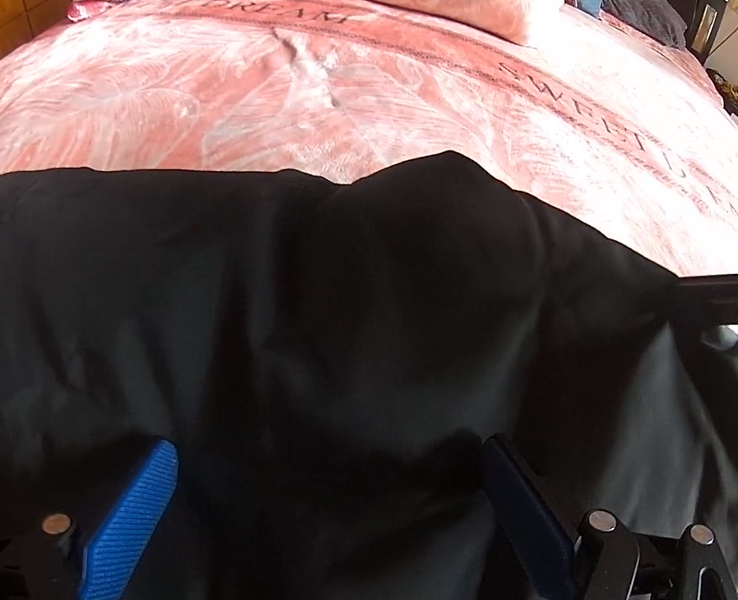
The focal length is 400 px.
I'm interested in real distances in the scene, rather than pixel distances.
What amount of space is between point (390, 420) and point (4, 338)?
13.3cm

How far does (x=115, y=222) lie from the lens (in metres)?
0.124

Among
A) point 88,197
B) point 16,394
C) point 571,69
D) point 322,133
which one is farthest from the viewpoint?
point 571,69

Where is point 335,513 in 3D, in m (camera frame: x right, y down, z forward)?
(-0.008, 0.058, 0.099)

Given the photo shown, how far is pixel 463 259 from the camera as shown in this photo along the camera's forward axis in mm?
132

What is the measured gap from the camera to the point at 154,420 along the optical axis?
0.337 ft

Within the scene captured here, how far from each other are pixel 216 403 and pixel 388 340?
5.4 cm

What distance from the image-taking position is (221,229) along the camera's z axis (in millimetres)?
130

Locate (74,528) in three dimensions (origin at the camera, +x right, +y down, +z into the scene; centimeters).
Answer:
(-5.7, 4.5, 5.4)

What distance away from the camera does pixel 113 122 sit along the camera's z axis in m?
0.225

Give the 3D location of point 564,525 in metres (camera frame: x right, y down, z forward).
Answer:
(0.043, 0.047, 0.068)

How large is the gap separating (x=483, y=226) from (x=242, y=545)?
0.130 meters

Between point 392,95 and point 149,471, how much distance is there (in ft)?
0.952

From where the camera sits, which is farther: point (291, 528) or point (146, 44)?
point (146, 44)

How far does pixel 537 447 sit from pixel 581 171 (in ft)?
0.793

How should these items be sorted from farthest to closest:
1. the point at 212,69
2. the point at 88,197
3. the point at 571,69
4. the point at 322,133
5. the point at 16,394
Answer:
1. the point at 571,69
2. the point at 212,69
3. the point at 322,133
4. the point at 88,197
5. the point at 16,394

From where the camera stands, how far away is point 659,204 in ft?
0.910

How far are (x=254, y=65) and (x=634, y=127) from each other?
42.0 centimetres

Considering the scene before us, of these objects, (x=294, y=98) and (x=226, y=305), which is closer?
(x=226, y=305)

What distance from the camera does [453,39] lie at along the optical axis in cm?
38.9

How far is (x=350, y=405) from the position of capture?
10.8cm

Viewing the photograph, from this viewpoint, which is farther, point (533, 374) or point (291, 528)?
point (533, 374)

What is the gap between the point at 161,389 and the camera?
4.18 inches
